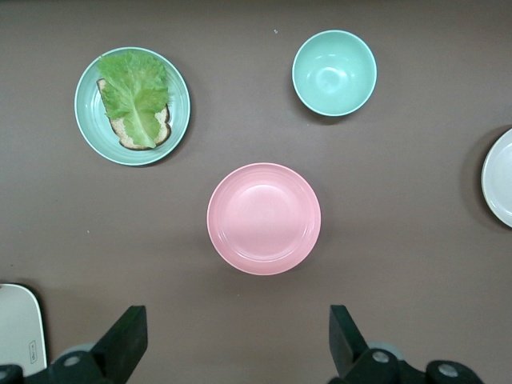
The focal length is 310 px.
Left/right offset of the pink plate at 264,208 with respect to the end effector?
A: right 0.8 inches B: left 0.8 inches
Answer: A: right 0.8 inches
Going 30 inches along the direction the fingers point: short of the pink plate at 264,208 still?
A: Yes B: No
Answer: B: No
